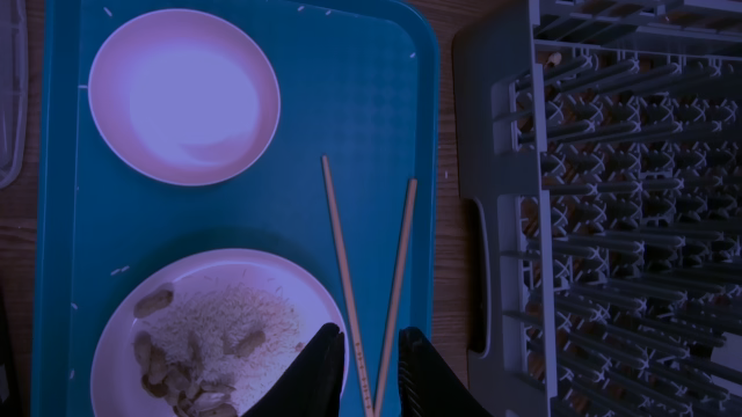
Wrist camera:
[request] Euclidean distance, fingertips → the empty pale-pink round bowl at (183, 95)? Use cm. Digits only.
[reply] 26.7
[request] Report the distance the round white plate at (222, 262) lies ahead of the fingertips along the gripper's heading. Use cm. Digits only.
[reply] 17.9
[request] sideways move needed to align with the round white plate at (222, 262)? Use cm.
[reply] 11.9 left
